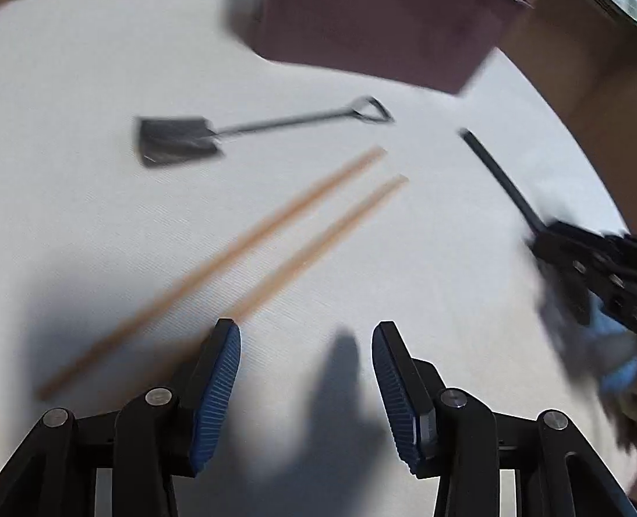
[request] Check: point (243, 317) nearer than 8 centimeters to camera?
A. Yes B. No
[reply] B. No
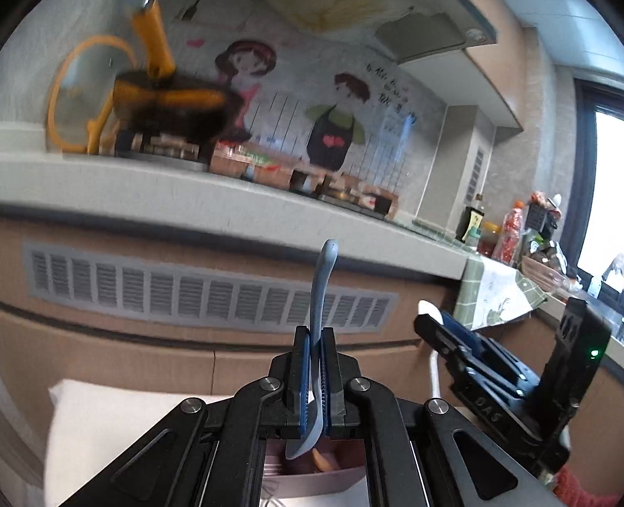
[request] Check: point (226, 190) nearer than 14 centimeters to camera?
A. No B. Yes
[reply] A. No
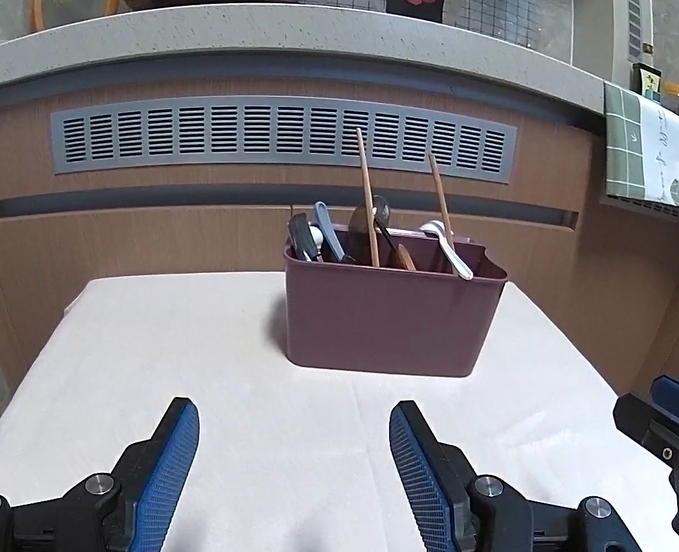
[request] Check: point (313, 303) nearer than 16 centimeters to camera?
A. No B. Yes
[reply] A. No
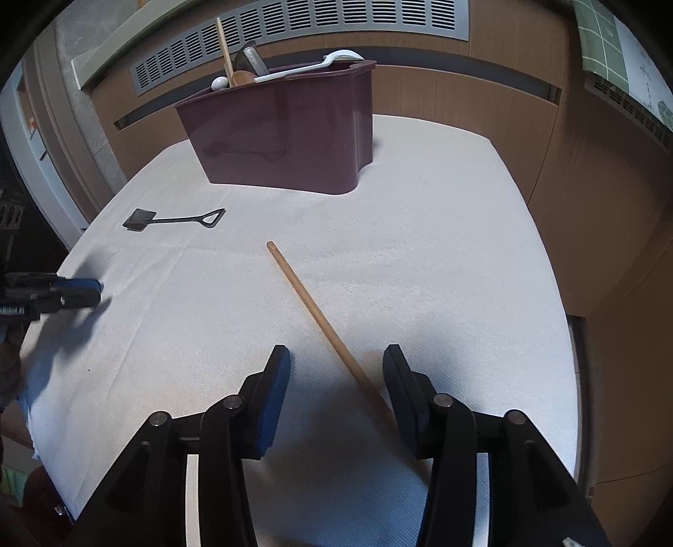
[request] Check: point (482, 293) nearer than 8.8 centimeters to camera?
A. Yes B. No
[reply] B. No
